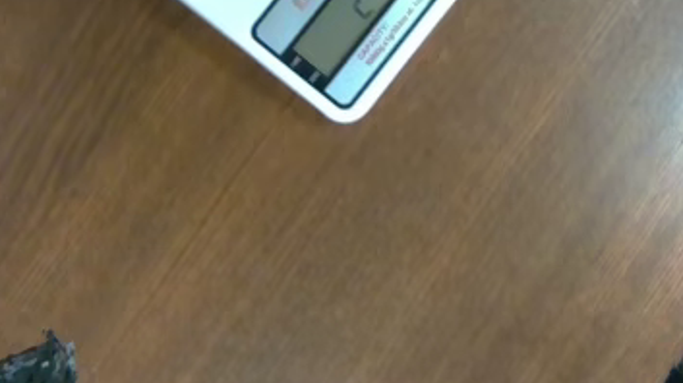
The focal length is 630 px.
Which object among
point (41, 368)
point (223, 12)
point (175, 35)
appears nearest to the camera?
point (41, 368)

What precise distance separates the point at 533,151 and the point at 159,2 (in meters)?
0.191

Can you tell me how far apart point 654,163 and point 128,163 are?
253mm

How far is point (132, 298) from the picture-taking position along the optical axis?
0.302 meters

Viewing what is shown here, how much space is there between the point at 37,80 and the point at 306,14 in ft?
0.428

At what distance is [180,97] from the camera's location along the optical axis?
0.298m

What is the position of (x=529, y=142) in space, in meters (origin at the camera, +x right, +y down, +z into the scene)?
(0.091, -0.024, 0.299)

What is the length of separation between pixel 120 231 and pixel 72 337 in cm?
5.4

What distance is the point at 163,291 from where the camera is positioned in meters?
0.301

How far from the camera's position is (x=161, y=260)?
301mm

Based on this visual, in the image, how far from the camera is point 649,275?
302 mm

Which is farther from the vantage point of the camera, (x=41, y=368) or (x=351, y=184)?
(x=351, y=184)

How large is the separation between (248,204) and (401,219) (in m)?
0.073

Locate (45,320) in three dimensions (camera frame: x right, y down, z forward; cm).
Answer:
(-13.7, 5.9, 30.2)

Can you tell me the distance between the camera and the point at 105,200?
0.300 metres

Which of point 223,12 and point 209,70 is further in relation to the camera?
point 209,70

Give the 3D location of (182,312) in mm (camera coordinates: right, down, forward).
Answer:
(-74, 56, 302)

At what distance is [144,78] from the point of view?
298 mm

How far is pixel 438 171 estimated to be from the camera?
0.300m

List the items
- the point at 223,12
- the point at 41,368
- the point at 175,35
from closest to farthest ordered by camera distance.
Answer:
the point at 41,368 < the point at 223,12 < the point at 175,35

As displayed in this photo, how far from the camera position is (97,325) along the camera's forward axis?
0.302 m

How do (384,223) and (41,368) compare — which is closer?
(41,368)

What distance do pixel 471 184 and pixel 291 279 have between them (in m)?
0.097
